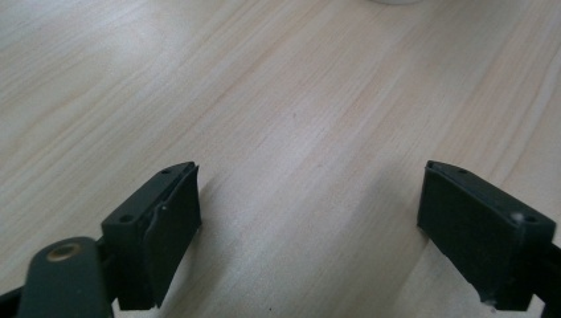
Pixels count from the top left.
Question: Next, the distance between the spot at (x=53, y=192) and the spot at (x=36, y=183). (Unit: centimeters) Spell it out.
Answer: One centimetre.

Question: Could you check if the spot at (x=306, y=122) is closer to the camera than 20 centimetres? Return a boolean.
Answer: True

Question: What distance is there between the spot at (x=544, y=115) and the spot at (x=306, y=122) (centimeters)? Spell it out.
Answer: Ten centimetres.

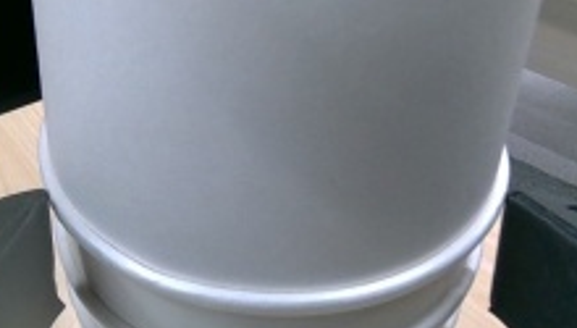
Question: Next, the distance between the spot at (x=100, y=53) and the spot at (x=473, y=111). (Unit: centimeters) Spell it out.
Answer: Four centimetres.

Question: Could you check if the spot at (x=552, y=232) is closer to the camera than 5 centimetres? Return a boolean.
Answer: False

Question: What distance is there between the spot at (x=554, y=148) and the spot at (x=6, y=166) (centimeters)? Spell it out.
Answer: One hundred fifty-four centimetres.

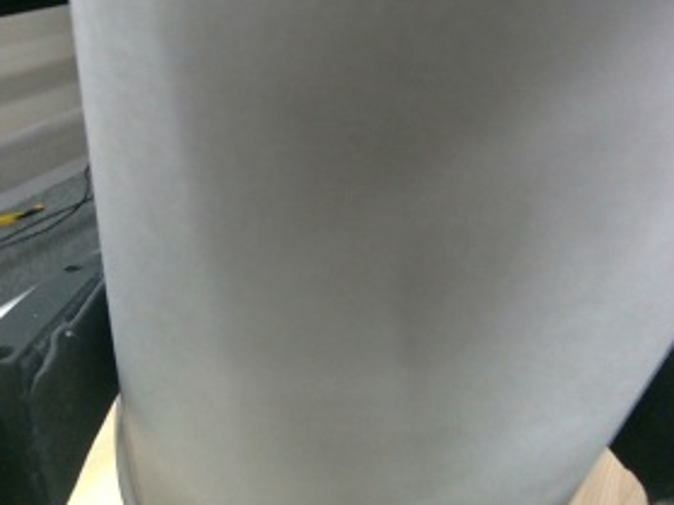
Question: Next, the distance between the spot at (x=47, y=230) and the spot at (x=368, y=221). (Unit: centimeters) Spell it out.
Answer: One hundred seventy-two centimetres.

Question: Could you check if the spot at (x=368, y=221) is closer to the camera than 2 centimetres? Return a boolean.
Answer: False

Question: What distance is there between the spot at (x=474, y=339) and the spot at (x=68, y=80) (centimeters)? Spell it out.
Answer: One hundred eighty-two centimetres.

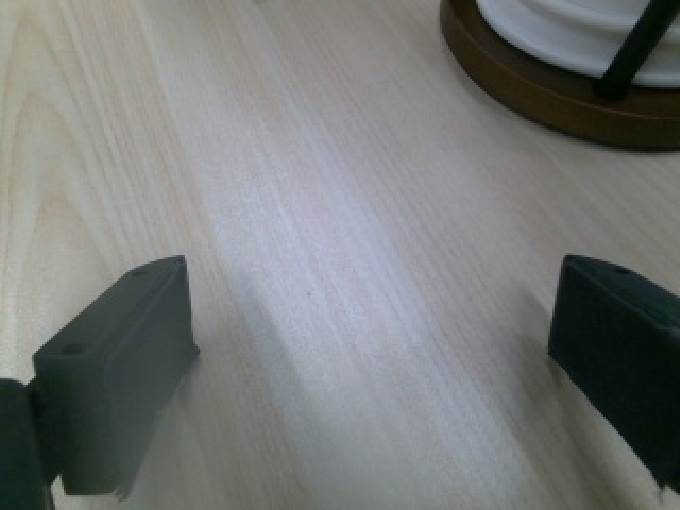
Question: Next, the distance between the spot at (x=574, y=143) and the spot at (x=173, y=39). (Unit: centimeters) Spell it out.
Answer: Thirteen centimetres.

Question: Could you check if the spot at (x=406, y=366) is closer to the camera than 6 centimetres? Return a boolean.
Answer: False

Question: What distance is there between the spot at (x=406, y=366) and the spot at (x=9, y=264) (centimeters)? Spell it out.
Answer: Ten centimetres.

